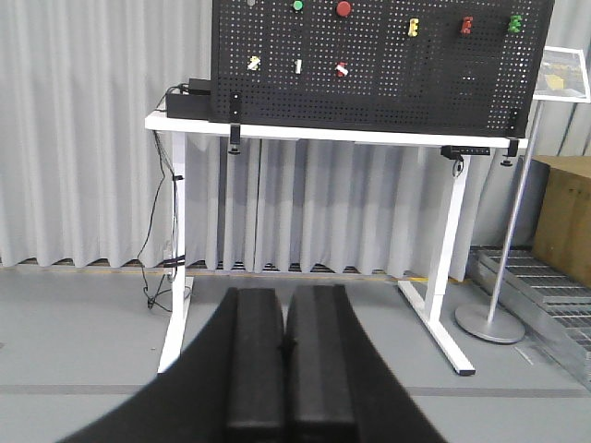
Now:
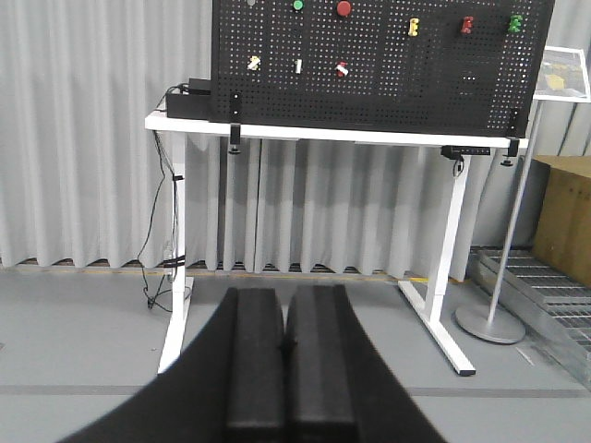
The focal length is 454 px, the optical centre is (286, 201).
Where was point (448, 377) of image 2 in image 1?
[448, 376]
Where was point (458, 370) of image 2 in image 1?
[458, 370]
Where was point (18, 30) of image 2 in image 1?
[18, 30]
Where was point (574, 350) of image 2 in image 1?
[574, 349]
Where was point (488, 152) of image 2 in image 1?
[487, 152]
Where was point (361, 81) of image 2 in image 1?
[361, 81]
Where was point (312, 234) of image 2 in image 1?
[312, 234]
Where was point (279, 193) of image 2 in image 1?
[279, 193]
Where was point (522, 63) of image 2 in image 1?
[521, 63]
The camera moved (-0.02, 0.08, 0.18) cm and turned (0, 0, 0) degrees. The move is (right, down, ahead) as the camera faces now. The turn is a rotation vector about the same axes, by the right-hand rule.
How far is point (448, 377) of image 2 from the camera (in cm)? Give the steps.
Same point in image 1: (448, 376)
Lens distortion: small
Without the rotation = (448, 376) rotated by (0, 0, 0) degrees = (448, 376)
Disparity in y = 376 - 377 = -1 px, too small to triangulate
Depth ~ 161.4 cm
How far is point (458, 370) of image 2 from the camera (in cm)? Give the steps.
Same point in image 1: (458, 370)
Lens distortion: small
Without the rotation = (458, 370) rotated by (0, 0, 0) degrees = (458, 370)
Disparity in x = 458 - 458 = 0 px, too small to triangulate
Depth ~ 162.7 cm
